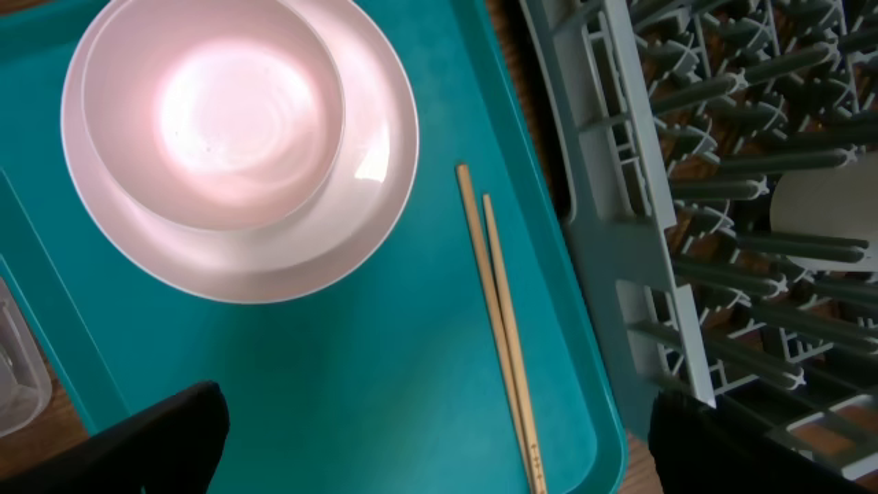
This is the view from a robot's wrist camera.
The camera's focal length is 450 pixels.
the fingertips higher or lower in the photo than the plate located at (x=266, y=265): lower
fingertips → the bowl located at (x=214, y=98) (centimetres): 23
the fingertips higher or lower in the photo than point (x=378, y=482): higher
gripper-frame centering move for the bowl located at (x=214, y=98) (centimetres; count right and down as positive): -13, -4
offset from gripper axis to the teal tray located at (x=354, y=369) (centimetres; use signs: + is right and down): -5, 12
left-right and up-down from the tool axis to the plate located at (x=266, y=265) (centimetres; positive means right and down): -10, 5
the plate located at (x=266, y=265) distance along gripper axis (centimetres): 16
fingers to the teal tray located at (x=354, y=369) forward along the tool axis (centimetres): 15
